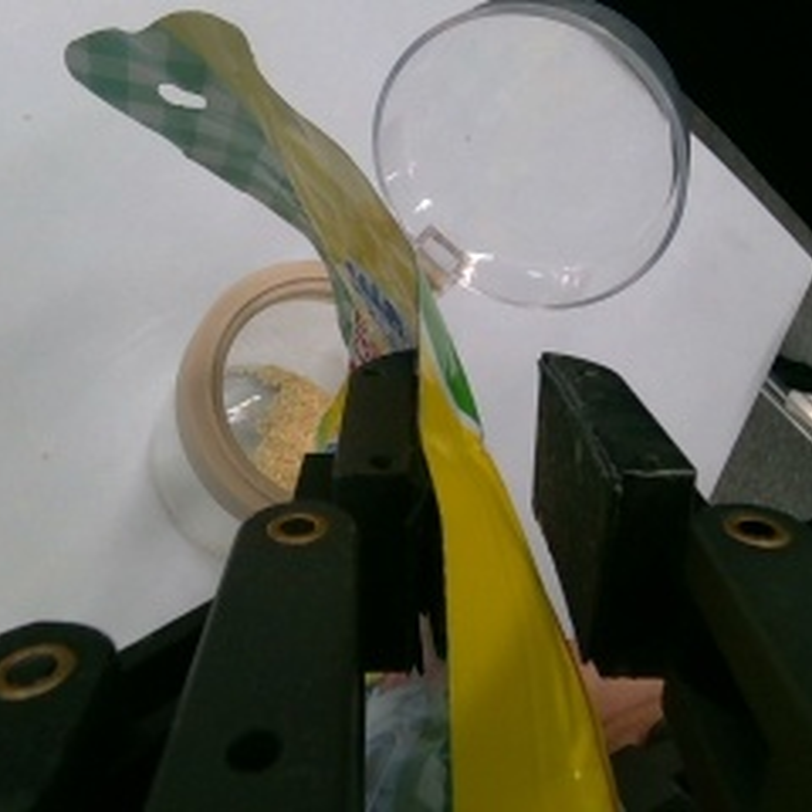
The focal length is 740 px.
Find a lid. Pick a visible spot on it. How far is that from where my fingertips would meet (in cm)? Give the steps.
Where the fingertips would meet: pixel (471, 419), depth ≈ 11.2 cm
Lid: pixel (532, 137), depth ≈ 18.6 cm
Forward = object depth - fingertip depth = 18.6 - 11.2 = 7.4 cm
Right of the fingertips ≈ 2.2 cm
Down from the fingertips ≈ -7.0 cm
Distance = √(forward² + right² + down²) = √(7.4² + 2.2² + (-7.0)²) = 10.4 cm
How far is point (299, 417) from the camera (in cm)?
29.3
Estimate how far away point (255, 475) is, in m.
0.189
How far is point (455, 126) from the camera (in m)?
0.190
